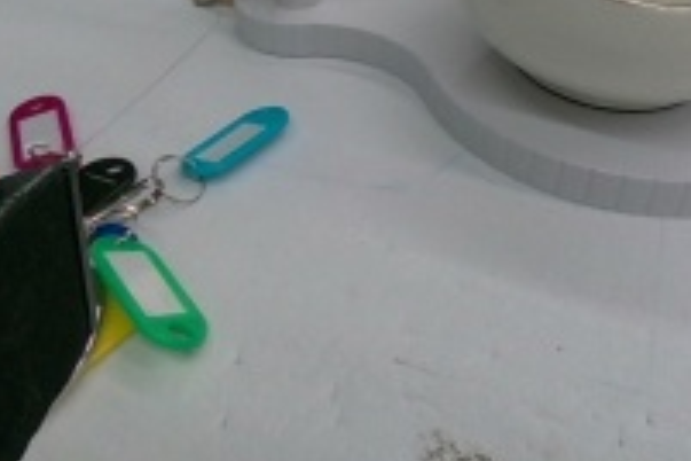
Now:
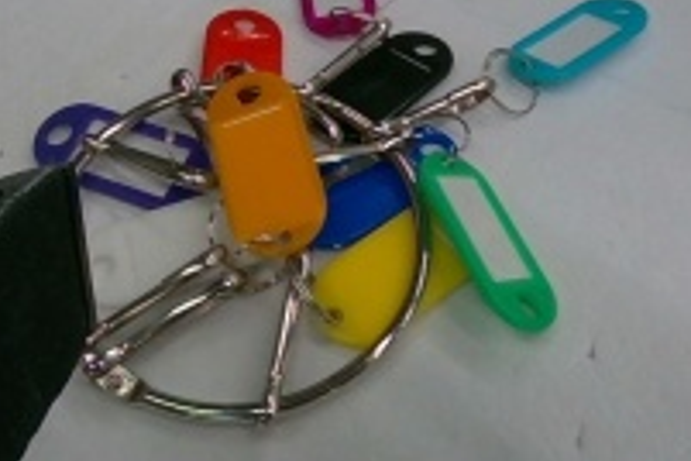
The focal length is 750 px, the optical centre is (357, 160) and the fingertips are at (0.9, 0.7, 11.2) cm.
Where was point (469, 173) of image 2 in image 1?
[138, 248]
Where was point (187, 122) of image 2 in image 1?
out of view
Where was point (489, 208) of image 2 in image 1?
[154, 269]
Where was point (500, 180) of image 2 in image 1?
[168, 251]
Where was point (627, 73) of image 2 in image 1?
[278, 160]
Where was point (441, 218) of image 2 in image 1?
[108, 283]
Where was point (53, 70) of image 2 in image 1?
out of view
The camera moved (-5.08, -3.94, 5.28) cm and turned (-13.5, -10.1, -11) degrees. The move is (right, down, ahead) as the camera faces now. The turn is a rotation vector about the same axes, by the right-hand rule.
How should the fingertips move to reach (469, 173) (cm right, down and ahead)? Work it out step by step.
Match in image 1: (138, 248)
Lens distortion: small
Corrected for the turn = (138, 248) rotated by (13.5, 10.1, 11) degrees = (279, 41)
Parallax in x = 279 - 469 = -190 px
Pixels from centre = 279 - 357 = -78 px
Depth = (focal length * move right - pixels from centre * move ahead) / parallax = (750 * (-5.08) - (-78) * 5.28) / (-190) = (-3810 - (-411.84)) / (-190) = -3398.16 / (-190) = 17.9 cm
Right of the camera = (x - centre x) * depth / focal length = (469 - 357) * 17.9 / 750 = 2.7 cm
Down from the camera = (y - centre y) * depth / focal length = (173 - 160) * 17.9 / 750 = 0.3 cm
Offset = (right, down, depth) - fingertips = (2.7, 0.3, 17.9) - (0.9, 0.7, 11.2) = (1.8, -0.4, 6.7) cm
Between the fingers? no
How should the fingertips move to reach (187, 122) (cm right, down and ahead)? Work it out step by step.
Match in image 1: out of view, so can't triangulate
Depth by eye ~ 18.9 cm
Right of the camera = (x - centre x) * depth / focal length = (187 - 357) * 18.9 / 750 = -4.3 cm
Down from the camera = (y - centre y) * depth / focal length = (122 - 160) * 18.9 / 750 = -1.0 cm
Offset = (right, down, depth) - fingertips = (-4.3, -1.0, 18.9) - (0.9, 0.7, 11.2) = (-5.2, -1.7, 7.7) cm
Between the fingers? no
